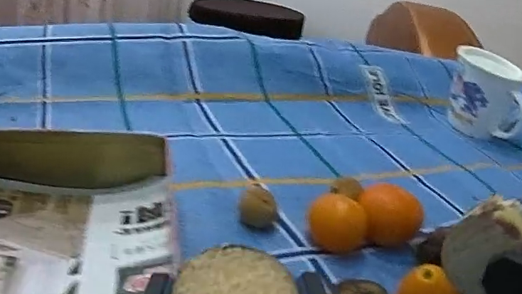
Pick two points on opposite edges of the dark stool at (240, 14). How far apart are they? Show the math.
Real size ≈ 57.9 cm
Edge pixels: (189, 5), (303, 26)
Size in the image = √((303 − 189)² + (26 − 5)²) = 116 px
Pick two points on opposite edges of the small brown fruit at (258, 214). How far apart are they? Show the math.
Real size ≈ 3.0 cm
Edge pixels: (258, 183), (258, 231)
Size in the image = 231 − 183 = 48 px
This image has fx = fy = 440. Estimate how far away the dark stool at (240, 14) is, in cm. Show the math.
Depth = focal length × real size ÷ size in the image = 440 × 57.9 ÷ 116 = 219.6 cm
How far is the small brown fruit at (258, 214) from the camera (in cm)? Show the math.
Depth = focal length × real size ÷ size in the image = 440 × 3.0 ÷ 48 = 27.5 cm
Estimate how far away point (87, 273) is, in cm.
21.8
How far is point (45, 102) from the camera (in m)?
0.39
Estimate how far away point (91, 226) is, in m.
0.25
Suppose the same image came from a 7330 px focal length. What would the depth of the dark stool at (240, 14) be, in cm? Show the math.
Depth = focal length × real size ÷ size in the image = 7330 × 57.9 ÷ 116 = 3658.7 cm
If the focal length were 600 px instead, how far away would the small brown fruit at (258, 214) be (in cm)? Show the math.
Depth = focal length × real size ÷ size in the image = 600 × 3.0 ÷ 48 = 37.5 cm
